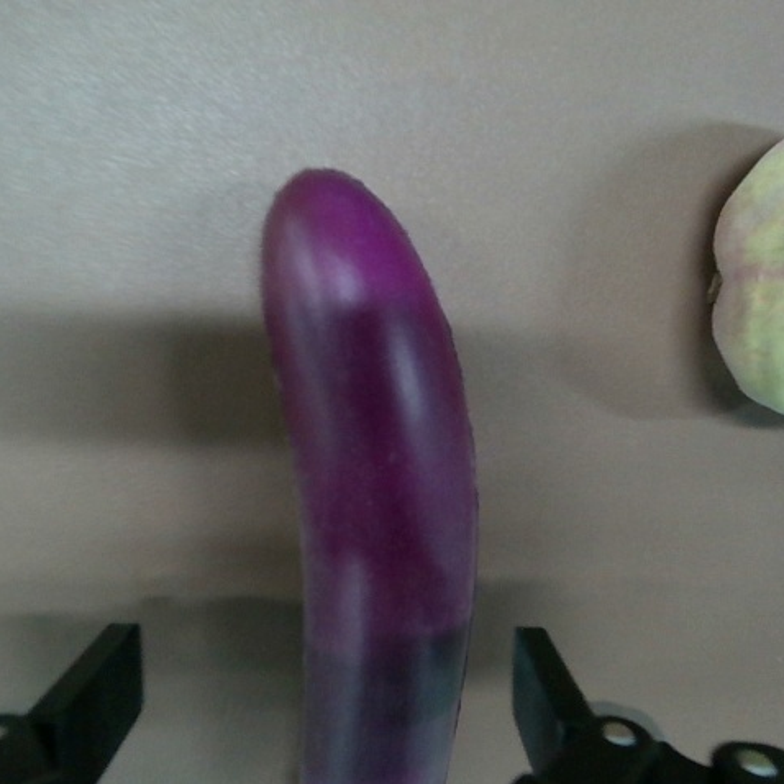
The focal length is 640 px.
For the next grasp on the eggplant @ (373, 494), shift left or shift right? My answer: right.
